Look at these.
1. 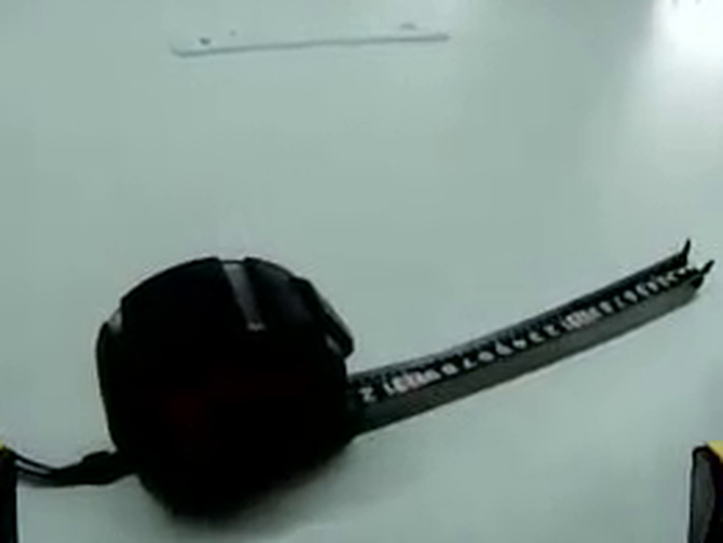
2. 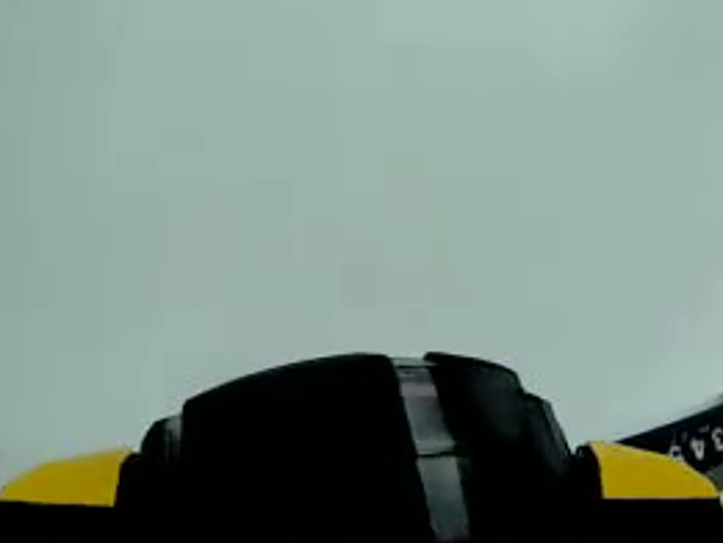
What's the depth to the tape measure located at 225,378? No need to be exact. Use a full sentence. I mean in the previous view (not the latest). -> The scene depth at the tape measure located at 225,378 is 7 inches.
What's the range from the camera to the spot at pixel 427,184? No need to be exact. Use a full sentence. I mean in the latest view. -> The estimated depth of the spot at pixel 427,184 from the camera is 10 inches.
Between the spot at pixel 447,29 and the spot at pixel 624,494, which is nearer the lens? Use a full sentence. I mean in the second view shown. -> Measured from the camera, the closer of the spot at pixel 624,494 and the spot at pixel 447,29 is the spot at pixel 624,494.
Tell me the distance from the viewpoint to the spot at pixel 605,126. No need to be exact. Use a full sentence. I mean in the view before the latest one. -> The estimated depth of the spot at pixel 605,126 from the camera is 19 inches.
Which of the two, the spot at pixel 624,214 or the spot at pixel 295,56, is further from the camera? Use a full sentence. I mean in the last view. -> Of the spot at pixel 624,214 and the spot at pixel 295,56, the more remote from the camera is the spot at pixel 295,56.
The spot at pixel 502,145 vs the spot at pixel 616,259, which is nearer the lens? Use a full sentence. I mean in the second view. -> The spot at pixel 502,145 and the spot at pixel 616,259 differ in depth, and the closer of them is the spot at pixel 616,259.
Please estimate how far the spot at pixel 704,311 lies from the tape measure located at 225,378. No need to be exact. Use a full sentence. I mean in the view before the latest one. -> distance from the spot at pixel 704,311 to the tape measure located at 225,378 is roughly 11 inches
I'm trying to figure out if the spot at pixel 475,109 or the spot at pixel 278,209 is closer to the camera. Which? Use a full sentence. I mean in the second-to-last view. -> Between the spot at pixel 475,109 and the spot at pixel 278,209, the one more in the foreground is the spot at pixel 278,209.
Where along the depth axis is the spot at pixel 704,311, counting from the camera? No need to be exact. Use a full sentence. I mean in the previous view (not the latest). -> The spot at pixel 704,311 is at a depth of 12 inches.
